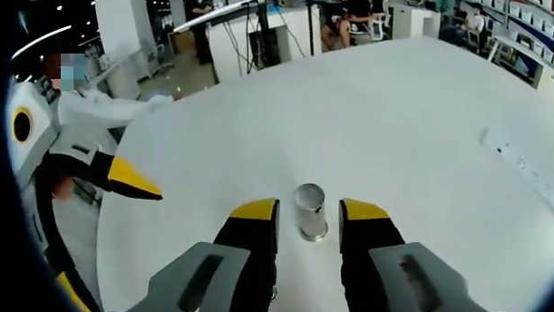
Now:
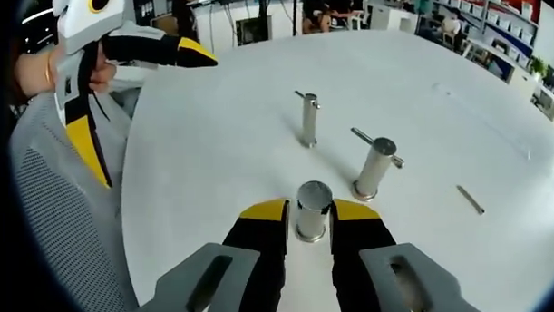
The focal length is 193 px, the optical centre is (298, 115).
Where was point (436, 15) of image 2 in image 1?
[458, 12]
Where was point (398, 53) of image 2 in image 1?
[431, 78]
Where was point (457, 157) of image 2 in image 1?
out of view
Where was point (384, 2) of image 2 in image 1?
[405, 1]
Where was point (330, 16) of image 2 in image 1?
[349, 22]
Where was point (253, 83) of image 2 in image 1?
[216, 160]
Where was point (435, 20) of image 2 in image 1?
[458, 17]
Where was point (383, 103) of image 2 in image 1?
[404, 205]
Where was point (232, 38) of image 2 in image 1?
[247, 52]
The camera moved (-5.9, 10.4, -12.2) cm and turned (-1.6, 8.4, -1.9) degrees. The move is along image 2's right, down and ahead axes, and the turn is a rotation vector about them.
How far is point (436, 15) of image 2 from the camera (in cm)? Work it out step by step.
In image 1: (458, 12)
Lens distortion: too large to triangulate
Estimated depth ≈ 352.8 cm
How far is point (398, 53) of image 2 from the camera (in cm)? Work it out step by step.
In image 1: (431, 78)
Lens distortion: too large to triangulate
Estimated depth ≈ 51.2 cm
